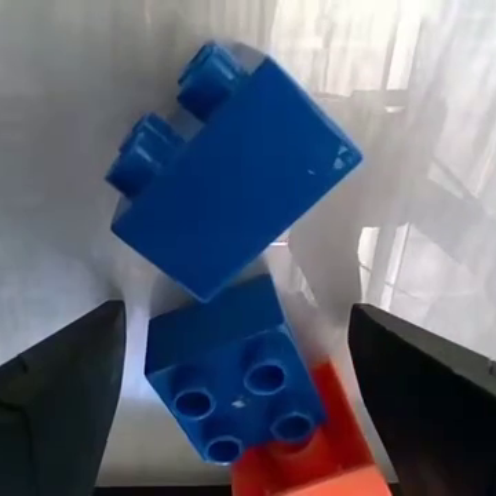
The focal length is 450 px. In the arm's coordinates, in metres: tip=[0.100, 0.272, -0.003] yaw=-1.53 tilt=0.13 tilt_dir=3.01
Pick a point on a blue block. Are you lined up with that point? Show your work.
Blue block: at (228, 374)
Going straight down, the gripper lands at: (240, 322)
Error right in the image ≈ -0.004 m
Error up in the image ≈ 0.006 m, after correcting for the viewing angle (in raw pixels, the point is below the landing spot)
Image right, in the arm's axes = (cos(yaw), sin(yaw)) = (cos(-1.53), sin(-1.53)) = (0.041, -0.999)
Image up, in the arm's axes = (-sin(yaw), cos(yaw)) = (0.999, 0.041)
Move = error right * image right + error up * image up = -0.004 * (0.041, -0.999) + 0.006 * (0.999, 0.041) = (0.006, 0.004) m
Goal = tip + move = (0.100, 0.272) + (0.006, 0.004) = (0.106, 0.276) m
Distance to move = sqrt(0.006^2 + 0.004^2) = 0.007 m
Lined up (within 0.02 m)? 0.007 < 0.02, so yes
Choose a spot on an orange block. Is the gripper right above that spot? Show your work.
Orange block: at (325, 467)
Going straight down, the gripper lands at: (240, 322)
Error right in the image ≈ 0.017 m
Error up in the image ≈ -0.016 m
Image right, in the arm's axes = (cos(yaw), sin(yaw)) = (cos(-1.53), sin(-1.53)) = (0.041, -0.999)
Image up, in the arm's axes = (-sin(yaw), cos(yaw)) = (0.999, 0.041)
Move = error right * image right + error up * image up = 0.017 * (0.041, -0.999) + (-0.016) * (0.999, 0.041) = (-0.015, -0.018) m
Goal = tip + move = (0.100, 0.272) + (-0.015, -0.018) = (0.085, 0.254) m
Distance to move = sqrt((-0.015)^2 + (-0.018)^2) = 0.023 m
Lined up (within 0.02 m)? 0.023 >= 0.02, so no
